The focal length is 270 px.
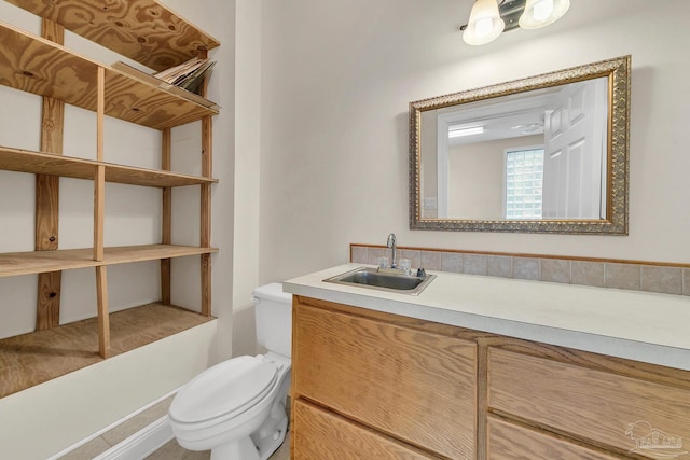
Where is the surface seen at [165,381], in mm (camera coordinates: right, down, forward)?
(-1001, 847, 1491)

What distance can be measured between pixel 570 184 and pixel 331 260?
116 centimetres

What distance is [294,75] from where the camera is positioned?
5.57ft

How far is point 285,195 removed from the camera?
1.75 meters

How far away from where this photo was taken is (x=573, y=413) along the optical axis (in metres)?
0.60

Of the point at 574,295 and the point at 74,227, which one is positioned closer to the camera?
the point at 574,295

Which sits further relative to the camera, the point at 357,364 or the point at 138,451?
the point at 138,451

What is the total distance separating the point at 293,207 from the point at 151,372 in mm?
1181

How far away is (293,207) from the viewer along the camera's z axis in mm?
1717

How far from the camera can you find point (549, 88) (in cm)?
107

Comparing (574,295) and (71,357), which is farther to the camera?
(71,357)

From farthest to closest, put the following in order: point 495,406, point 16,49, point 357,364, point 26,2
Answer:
point 26,2
point 16,49
point 357,364
point 495,406

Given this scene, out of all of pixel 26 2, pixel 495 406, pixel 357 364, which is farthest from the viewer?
pixel 26 2

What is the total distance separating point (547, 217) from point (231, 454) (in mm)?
1626

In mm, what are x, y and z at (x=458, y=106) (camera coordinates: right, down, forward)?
(529, -576, 1243)

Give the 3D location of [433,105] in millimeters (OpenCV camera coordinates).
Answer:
(423, -595, 1273)

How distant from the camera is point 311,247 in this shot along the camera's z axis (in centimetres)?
166

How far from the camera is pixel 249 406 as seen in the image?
1084mm

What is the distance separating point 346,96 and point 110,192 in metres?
1.63

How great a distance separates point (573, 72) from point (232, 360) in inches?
77.2

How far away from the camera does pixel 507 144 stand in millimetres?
1173

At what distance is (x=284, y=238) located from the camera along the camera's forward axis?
5.77ft

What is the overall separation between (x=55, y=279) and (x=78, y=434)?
2.72 ft
